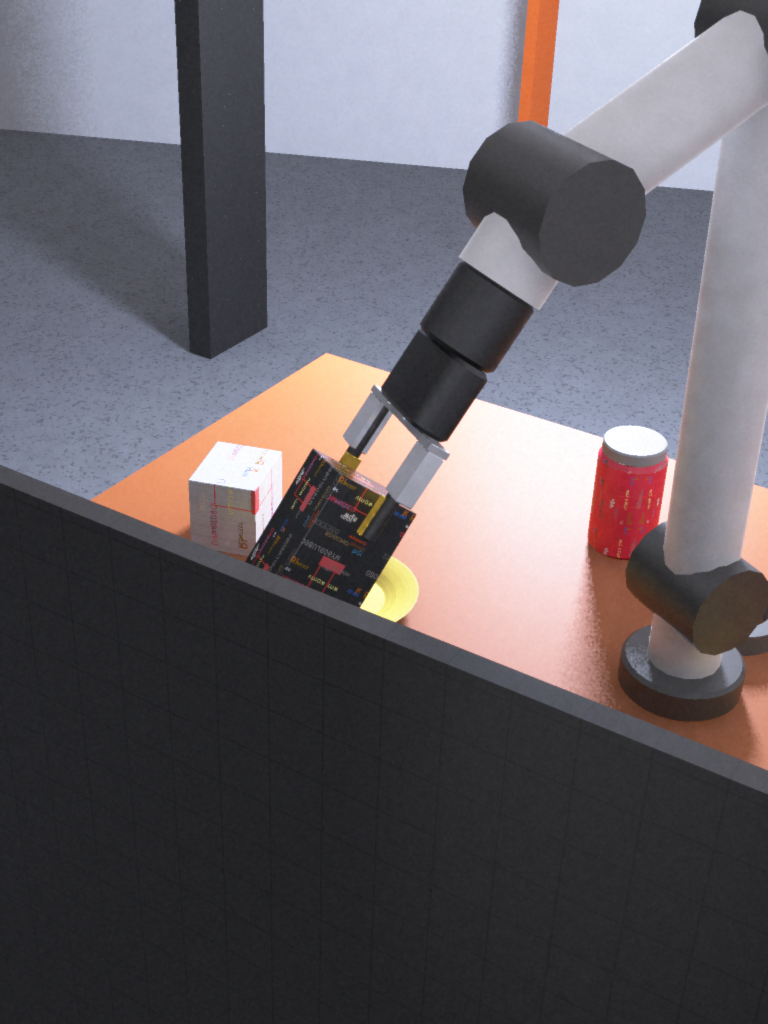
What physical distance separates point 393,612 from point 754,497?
0.522 metres

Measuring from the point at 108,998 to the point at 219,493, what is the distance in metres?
0.528

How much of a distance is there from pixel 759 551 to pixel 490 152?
0.753m

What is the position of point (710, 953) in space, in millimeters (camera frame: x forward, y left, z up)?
(898, -209, -283)

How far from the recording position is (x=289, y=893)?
3.669 feet

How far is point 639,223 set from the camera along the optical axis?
100.7 centimetres

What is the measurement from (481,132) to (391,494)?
4064 millimetres

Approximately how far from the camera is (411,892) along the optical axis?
1035 mm

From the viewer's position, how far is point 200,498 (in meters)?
1.541

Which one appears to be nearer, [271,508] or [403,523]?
[403,523]

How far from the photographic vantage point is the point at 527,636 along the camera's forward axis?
1456 millimetres

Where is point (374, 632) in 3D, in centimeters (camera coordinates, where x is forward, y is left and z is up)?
(93.8, 0.6, -8.1)

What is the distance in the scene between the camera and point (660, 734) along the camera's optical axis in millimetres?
860

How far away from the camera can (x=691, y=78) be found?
1.009 metres

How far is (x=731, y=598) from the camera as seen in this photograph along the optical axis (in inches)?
50.60

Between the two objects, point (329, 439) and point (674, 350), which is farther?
point (674, 350)

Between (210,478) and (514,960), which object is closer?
(514,960)
